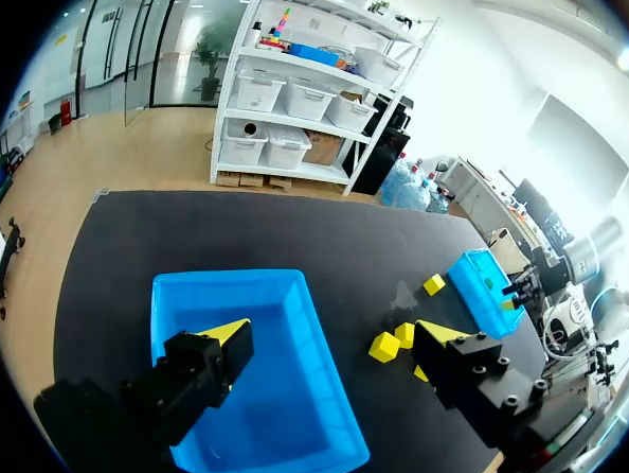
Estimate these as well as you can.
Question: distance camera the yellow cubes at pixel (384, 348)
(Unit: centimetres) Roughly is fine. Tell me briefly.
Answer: That's 26 cm.

